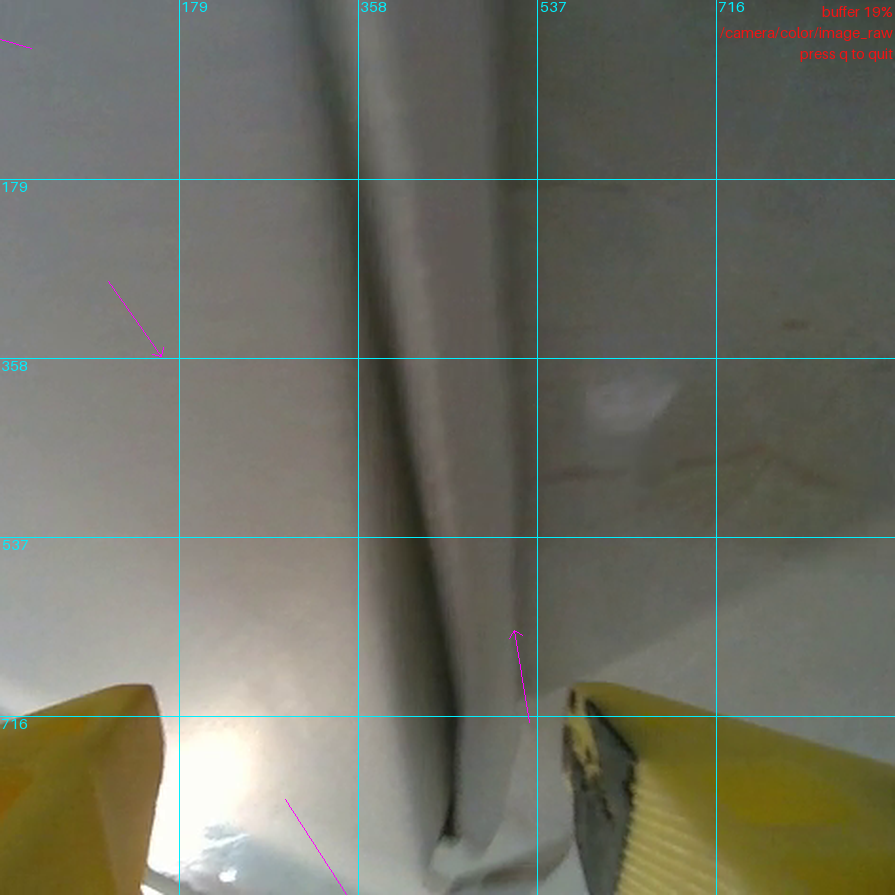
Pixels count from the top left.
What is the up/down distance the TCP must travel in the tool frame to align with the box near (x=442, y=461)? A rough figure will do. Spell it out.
One inch up
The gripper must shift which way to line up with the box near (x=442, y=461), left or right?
Right
